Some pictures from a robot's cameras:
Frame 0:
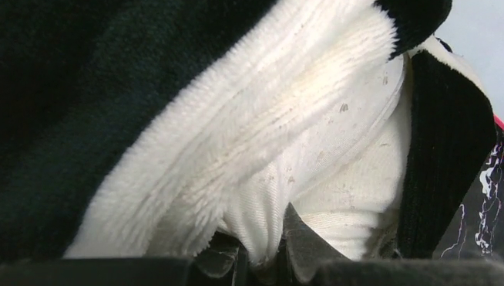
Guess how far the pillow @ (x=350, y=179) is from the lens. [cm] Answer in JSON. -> {"estimate_cm": 14.1}
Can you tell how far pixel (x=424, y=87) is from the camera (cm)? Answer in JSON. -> {"estimate_cm": 14.8}
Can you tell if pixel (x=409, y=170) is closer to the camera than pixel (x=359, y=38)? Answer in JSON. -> {"estimate": false}
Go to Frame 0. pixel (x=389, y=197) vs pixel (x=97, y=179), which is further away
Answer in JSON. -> {"estimate": "pixel (x=389, y=197)"}
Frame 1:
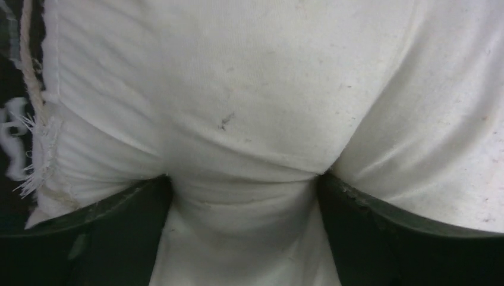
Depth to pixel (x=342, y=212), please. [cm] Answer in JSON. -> {"estimate_cm": 10.8}
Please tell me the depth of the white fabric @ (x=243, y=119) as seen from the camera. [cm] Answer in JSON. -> {"estimate_cm": 11.5}
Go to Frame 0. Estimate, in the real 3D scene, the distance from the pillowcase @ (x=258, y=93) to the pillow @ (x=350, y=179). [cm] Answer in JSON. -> {"estimate_cm": 7.9}
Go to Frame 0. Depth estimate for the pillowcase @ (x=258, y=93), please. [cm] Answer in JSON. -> {"estimate_cm": 7.9}
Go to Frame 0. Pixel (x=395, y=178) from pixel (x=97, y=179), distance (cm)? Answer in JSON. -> {"estimate_cm": 12.3}
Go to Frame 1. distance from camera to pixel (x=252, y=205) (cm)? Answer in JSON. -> {"estimate_cm": 12.6}
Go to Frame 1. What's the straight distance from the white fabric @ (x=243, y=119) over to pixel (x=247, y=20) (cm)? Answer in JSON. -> {"estimate_cm": 4.1}
